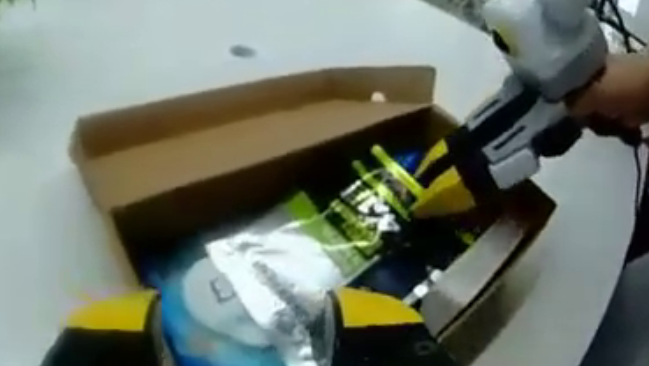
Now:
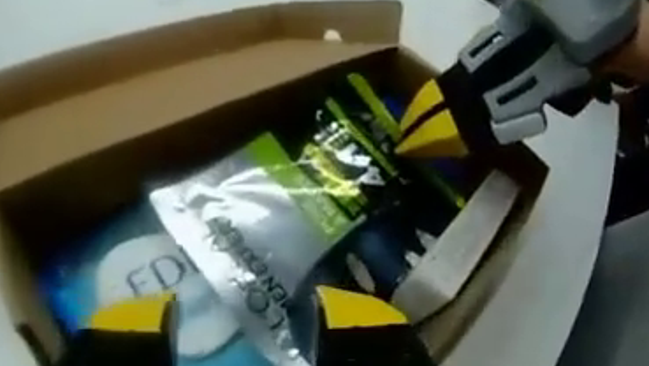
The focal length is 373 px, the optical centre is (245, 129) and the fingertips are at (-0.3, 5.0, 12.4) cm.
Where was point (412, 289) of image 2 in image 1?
[430, 299]
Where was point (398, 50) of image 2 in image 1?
[431, 109]
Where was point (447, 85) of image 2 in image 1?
[452, 141]
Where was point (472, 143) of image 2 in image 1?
[475, 189]
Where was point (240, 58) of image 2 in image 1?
[301, 115]
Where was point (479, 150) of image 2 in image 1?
[486, 192]
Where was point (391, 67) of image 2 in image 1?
[425, 124]
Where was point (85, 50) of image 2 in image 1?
[169, 102]
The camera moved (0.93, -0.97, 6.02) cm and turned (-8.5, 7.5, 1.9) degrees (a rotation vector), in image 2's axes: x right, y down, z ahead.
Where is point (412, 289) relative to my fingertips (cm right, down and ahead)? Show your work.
In image 1: (430, 299)
Lens distortion: too large to triangulate
Depth ~ 16.2 cm
Right of the camera ~ 8.4 cm
Down from the camera ~ 8.1 cm
Offset = (right, down, depth) - fingertips = (8.4, 8.1, 16.2) - (-0.3, 5.0, 12.4) = (8.7, 3.1, 3.8) cm
Is that point where the fingertips would close? no
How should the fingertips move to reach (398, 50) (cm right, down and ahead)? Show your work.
In image 1: (431, 109)
Lens distortion: too large to triangulate
Depth ~ 26.6 cm
Right of the camera ~ 11.8 cm
Down from the camera ~ -6.1 cm
Offset = (right, down, depth) - fingertips = (11.8, -6.1, 26.6) - (-0.3, 5.0, 12.4) = (12.1, -11.1, 14.2) cm
Is that point where the fingertips would close? no
